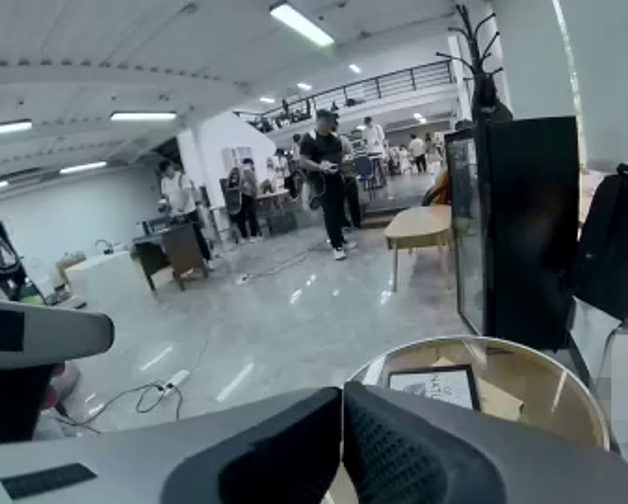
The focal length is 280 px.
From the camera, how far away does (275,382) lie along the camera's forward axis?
154.5 cm

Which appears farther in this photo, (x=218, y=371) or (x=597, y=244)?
(x=218, y=371)

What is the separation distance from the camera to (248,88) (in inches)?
179.88

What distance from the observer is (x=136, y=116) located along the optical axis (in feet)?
13.34

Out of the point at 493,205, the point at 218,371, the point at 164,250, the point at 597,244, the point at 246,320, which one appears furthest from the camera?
the point at 164,250

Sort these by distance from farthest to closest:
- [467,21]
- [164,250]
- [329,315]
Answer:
[164,250] → [329,315] → [467,21]

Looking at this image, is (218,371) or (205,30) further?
(205,30)

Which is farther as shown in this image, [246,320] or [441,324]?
[246,320]

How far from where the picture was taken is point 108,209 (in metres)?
5.15

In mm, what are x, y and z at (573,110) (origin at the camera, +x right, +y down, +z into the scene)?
(1431, -786, 1095)

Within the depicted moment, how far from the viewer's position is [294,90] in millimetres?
4865

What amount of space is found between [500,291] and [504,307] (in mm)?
93

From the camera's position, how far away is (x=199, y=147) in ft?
16.20

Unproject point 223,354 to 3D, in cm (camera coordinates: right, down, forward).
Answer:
(-66.2, 74.5, 197.4)

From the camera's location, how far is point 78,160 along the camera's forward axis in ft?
15.85

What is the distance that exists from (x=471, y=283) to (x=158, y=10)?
3.58 metres

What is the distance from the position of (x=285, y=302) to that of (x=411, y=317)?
1.18 meters

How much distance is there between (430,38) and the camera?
11.915ft

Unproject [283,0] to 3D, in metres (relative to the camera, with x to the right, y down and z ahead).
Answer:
(-0.334, -2.362, 2.126)

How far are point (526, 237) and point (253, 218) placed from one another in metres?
4.59

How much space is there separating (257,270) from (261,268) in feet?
0.17

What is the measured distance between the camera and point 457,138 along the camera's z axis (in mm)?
1172

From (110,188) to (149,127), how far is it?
1.50 metres
